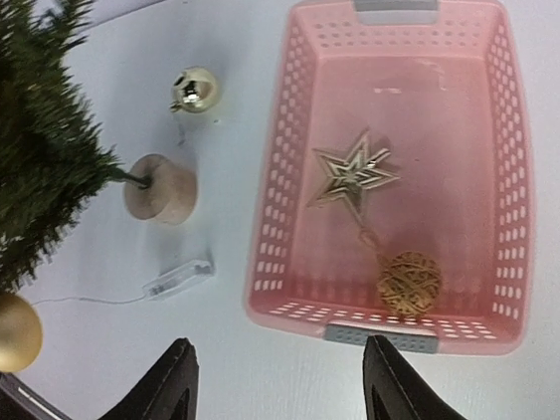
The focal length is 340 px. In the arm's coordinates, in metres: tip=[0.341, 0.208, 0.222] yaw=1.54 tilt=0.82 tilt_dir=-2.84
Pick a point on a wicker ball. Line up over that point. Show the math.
Wicker ball: at (409, 284)
Where the gripper would land: (361, 307)
Error right in the picture: about 0.042 m
Error up in the picture: about 0.018 m
Picture right, in the arm's axes = (cos(yaw), sin(yaw)) = (cos(1.54), sin(1.54)) = (0.031, 1.000)
Picture up, in the arm's axes = (-sin(yaw), cos(yaw)) = (-1.000, 0.031)
Move = error right * picture right + error up * picture up = 0.042 * (0.031, 1.000) + 0.018 * (-1.000, 0.031) = (-0.017, 0.043) m
Target = tip + move = (0.341, 0.208) + (-0.017, 0.043) = (0.324, 0.251) m
Length of the move = sqrt((-0.017)^2 + 0.043^2) = 0.046 m
Lined up already (within 0.02 m)? 0.046 >= 0.02, so no
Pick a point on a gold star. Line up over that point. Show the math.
Gold star: at (354, 174)
Where the gripper would land: (361, 307)
Error right in the picture: about 0.000 m
Error up in the picture: about 0.125 m
Picture right, in the arm's axes = (cos(yaw), sin(yaw)) = (cos(1.54), sin(1.54)) = (0.031, 1.000)
Picture up, in the arm's axes = (-sin(yaw), cos(yaw)) = (-1.000, 0.031)
Move = error right * picture right + error up * picture up = 0.000 * (0.031, 1.000) + 0.125 * (-1.000, 0.031) = (-0.125, 0.004) m
Target = tip + move = (0.341, 0.208) + (-0.125, 0.004) = (0.216, 0.212) m
Length of the move = sqrt((-0.125)^2 + 0.004^2) = 0.125 m
Lined up already (within 0.02 m)? 0.125 >= 0.02, so no
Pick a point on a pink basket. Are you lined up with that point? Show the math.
Pink basket: at (271, 192)
Where the gripper would land: (361, 307)
Error right in the picture: about -0.060 m
Error up in the picture: about 0.097 m
Picture right, in the arm's axes = (cos(yaw), sin(yaw)) = (cos(1.54), sin(1.54)) = (0.031, 1.000)
Picture up, in the arm's axes = (-sin(yaw), cos(yaw)) = (-1.000, 0.031)
Move = error right * picture right + error up * picture up = -0.060 * (0.031, 1.000) + 0.097 * (-1.000, 0.031) = (-0.099, -0.057) m
Target = tip + move = (0.341, 0.208) + (-0.099, -0.057) = (0.242, 0.151) m
Length of the move = sqrt((-0.099)^2 + (-0.057)^2) = 0.114 m
Lined up (within 0.02 m)? 0.114 >= 0.02, so no
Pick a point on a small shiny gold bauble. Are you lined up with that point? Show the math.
Small shiny gold bauble: at (195, 91)
Where the gripper would land: (361, 307)
Error right in the picture: about -0.167 m
Error up in the picture: about 0.239 m
Picture right, in the arm's axes = (cos(yaw), sin(yaw)) = (cos(1.54), sin(1.54)) = (0.031, 1.000)
Picture up, in the arm's axes = (-sin(yaw), cos(yaw)) = (-1.000, 0.031)
Move = error right * picture right + error up * picture up = -0.167 * (0.031, 1.000) + 0.239 * (-1.000, 0.031) = (-0.244, -0.160) m
Target = tip + move = (0.341, 0.208) + (-0.244, -0.160) = (0.097, 0.048) m
Length of the move = sqrt((-0.244)^2 + (-0.160)^2) = 0.292 m
Lined up (within 0.02 m)? 0.292 >= 0.02, so no
